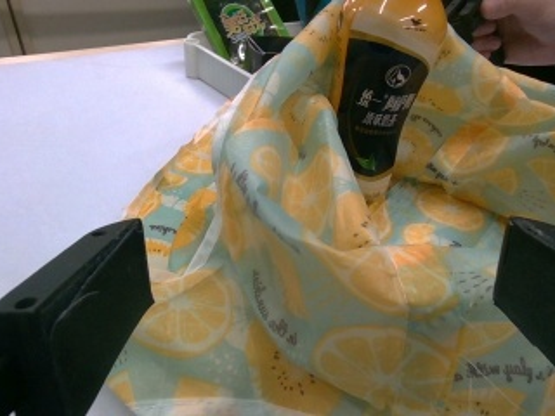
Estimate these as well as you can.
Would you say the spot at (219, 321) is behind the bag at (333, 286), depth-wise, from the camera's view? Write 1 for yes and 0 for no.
1

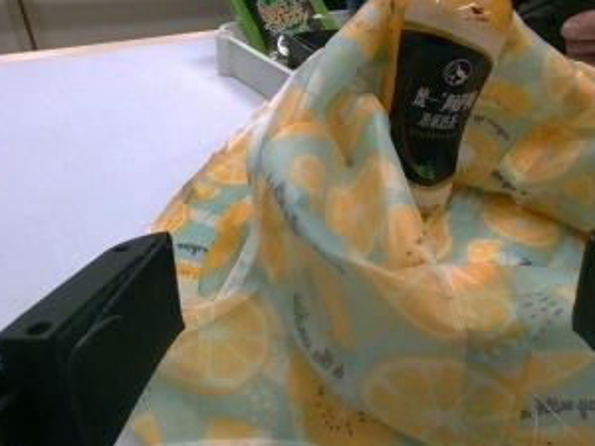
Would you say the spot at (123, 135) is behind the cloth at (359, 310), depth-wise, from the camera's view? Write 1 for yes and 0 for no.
1

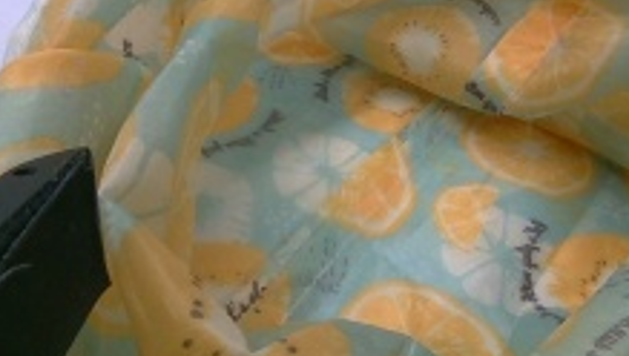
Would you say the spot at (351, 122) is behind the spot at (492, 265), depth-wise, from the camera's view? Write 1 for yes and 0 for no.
1

